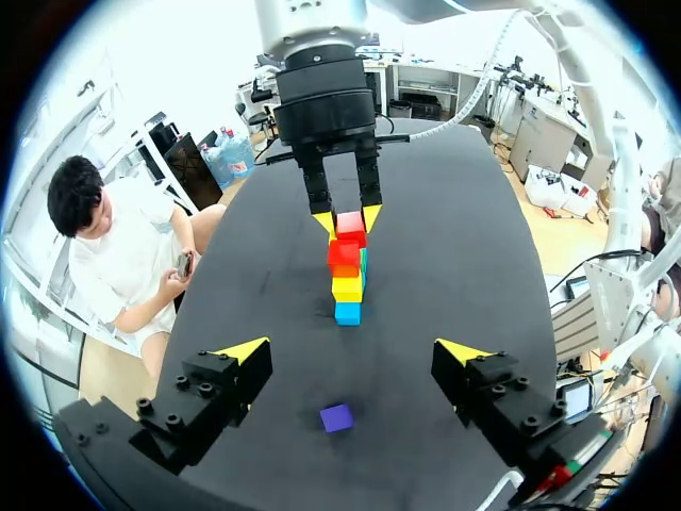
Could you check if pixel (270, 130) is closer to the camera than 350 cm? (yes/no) Yes
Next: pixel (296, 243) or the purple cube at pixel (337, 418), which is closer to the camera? The purple cube at pixel (337, 418)
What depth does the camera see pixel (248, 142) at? 174.0 cm
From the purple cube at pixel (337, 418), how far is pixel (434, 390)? 12.8 cm
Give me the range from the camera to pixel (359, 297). 24.5 cm
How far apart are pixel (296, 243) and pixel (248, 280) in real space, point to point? 10.8 cm
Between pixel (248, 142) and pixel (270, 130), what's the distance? 40.6 cm
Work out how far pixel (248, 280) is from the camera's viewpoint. 35.9 cm
